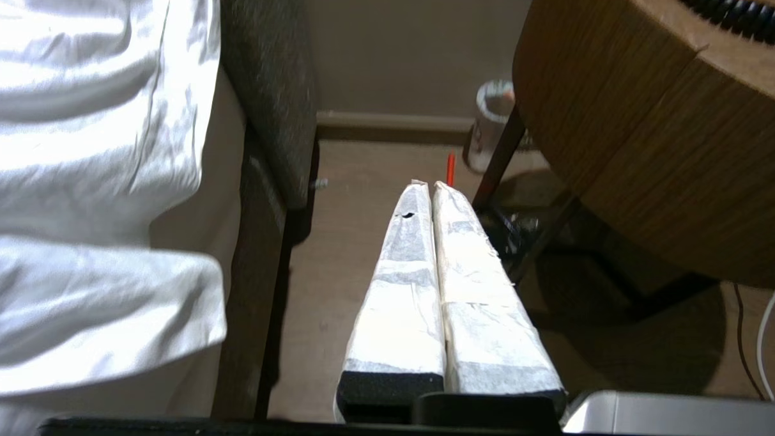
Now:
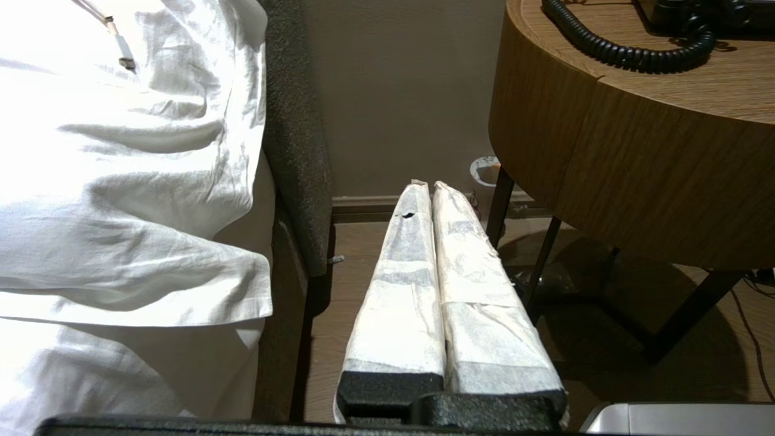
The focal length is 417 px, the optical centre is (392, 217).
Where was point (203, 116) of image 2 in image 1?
[124, 50]
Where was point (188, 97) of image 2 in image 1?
[96, 21]
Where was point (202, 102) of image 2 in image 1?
[122, 28]
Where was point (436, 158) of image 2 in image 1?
[438, 81]
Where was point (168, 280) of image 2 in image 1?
[71, 320]
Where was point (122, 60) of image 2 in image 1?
out of view
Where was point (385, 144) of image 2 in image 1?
[381, 57]
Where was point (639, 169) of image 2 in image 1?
[716, 179]
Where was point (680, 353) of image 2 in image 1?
[665, 311]
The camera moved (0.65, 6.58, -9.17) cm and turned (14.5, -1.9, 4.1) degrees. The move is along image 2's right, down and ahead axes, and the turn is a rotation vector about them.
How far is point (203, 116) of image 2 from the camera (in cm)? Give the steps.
Match in image 1: (124, 50)
Lens distortion: small
Corrected for the turn = (124, 50) rotated by (-14.5, 1.9, -4.1) degrees = (151, 183)
Shift in y = 183 - 116 = 67 px
Pixels from centre = 183 - 217 = -34 px
Depth = (focal length · move down - pixels from centre · move ahead) / shift = (417 · 6.58 - (-34) · (-9.17)) / 67 = (2743.86 - 311.78) / 67 = 2432.08 / 67 = 36.3 cm
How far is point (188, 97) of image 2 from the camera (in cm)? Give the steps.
Match in image 1: (96, 21)
Lens distortion: small
Corrected for the turn = (96, 21) rotated by (-14.5, 1.9, -4.1) degrees = (128, 160)
Shift in y = 160 - 97 = 63 px
Pixels from centre = 160 - 217 = -57 px
Depth = (focal length · move down - pixels from centre · move ahead) / shift = (417 · 6.58 - (-57) · (-9.17)) / 63 = (2743.86 - 522.69) / 63 = 2221.17 / 63 = 35.3 cm
